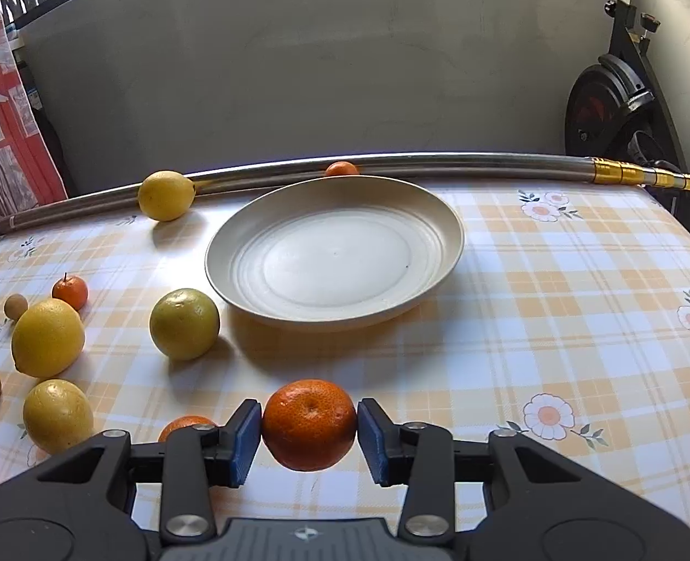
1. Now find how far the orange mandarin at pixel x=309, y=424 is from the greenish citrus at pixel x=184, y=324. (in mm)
144 mm
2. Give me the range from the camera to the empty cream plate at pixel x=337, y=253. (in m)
0.324 m
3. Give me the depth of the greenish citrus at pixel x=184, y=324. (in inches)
9.2 in
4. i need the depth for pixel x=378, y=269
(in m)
0.303 m
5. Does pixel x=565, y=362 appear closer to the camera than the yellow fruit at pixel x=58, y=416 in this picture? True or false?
false
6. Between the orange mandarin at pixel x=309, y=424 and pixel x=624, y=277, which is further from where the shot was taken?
pixel x=624, y=277
